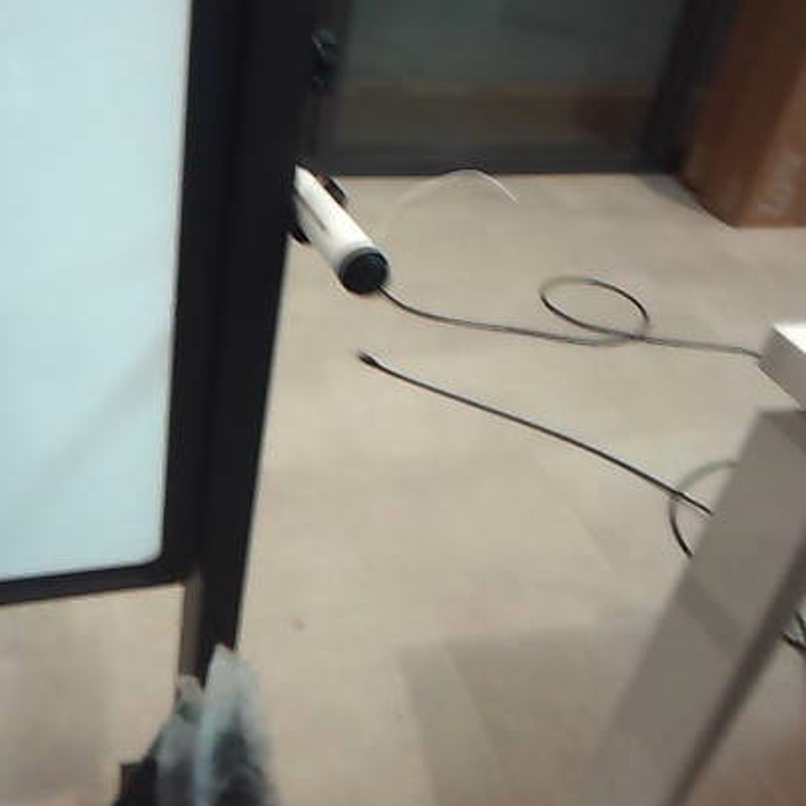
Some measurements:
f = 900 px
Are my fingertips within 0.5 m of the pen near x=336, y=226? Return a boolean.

True

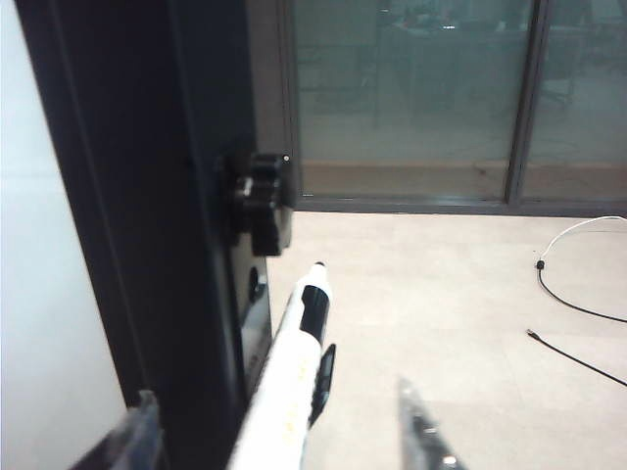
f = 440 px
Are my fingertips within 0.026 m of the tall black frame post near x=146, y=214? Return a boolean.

False

